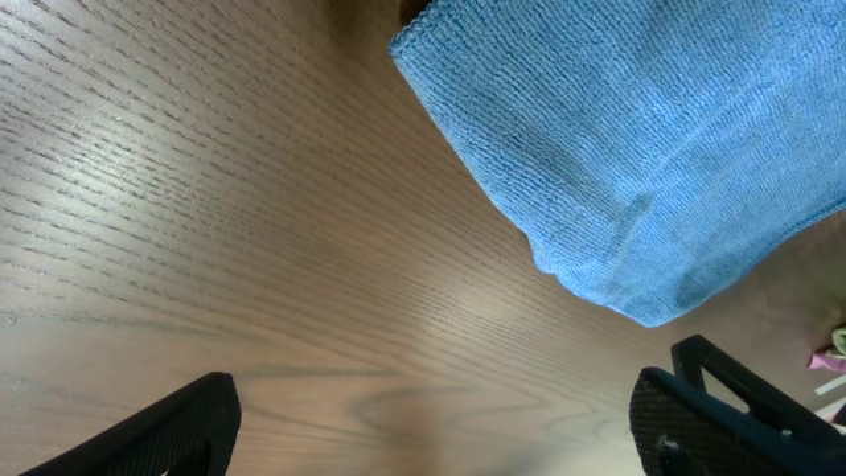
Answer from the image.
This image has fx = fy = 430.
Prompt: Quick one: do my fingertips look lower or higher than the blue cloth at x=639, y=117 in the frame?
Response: Lower.

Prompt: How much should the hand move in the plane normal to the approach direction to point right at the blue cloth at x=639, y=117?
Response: Right: 86 mm, up: 41 mm.

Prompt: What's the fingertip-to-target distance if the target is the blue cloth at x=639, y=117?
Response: Around 142 mm.

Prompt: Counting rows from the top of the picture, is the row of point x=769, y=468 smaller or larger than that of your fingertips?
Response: Larger.

